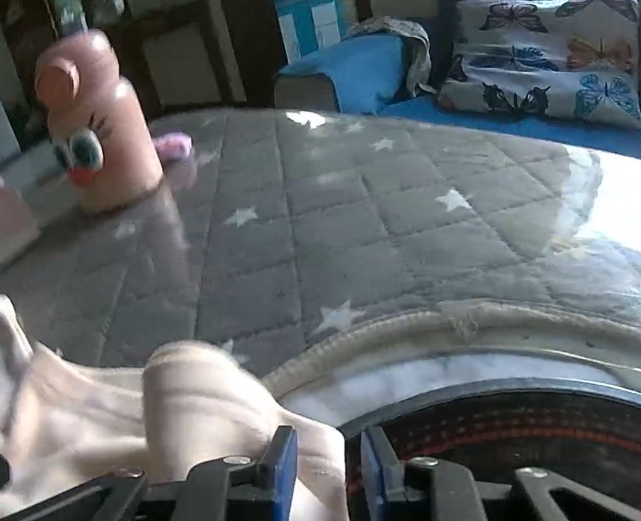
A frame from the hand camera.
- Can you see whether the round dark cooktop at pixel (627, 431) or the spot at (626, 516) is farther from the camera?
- The round dark cooktop at pixel (627, 431)
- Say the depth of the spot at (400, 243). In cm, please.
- Approximately 26.7 cm
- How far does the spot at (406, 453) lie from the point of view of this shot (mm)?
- Approximately 164 mm
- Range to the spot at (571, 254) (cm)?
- Approximately 23.2 cm
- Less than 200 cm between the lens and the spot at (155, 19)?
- No
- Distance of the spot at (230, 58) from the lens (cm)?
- Approximately 247.0 cm
